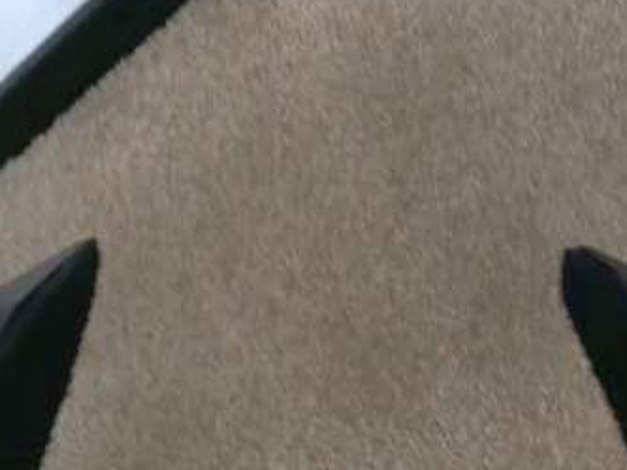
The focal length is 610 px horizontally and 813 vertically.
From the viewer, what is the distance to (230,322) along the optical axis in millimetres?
376

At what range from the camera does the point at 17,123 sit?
0.48m

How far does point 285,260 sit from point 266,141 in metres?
0.07

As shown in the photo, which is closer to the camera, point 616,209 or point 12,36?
point 616,209

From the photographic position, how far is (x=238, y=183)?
1.329 ft

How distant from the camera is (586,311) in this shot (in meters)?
0.12

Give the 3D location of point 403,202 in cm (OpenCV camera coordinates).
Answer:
(5.2, -1.4, 35.9)

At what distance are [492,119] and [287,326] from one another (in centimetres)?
14.8

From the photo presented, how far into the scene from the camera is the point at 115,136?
464 mm

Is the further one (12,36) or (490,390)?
(12,36)

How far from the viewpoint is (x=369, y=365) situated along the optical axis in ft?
1.11

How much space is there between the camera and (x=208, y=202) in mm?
411

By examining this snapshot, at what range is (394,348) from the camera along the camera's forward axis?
1.102ft

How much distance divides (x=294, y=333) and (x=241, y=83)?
0.15 metres

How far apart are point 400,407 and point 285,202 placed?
0.12m

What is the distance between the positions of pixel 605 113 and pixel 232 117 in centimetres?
23.0

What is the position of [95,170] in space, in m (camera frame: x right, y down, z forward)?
(-0.169, -0.038, 0.464)

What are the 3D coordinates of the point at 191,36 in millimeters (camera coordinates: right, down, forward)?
(-93, -113, 462)

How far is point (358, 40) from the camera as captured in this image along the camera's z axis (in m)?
0.40

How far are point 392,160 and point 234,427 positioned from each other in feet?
0.50
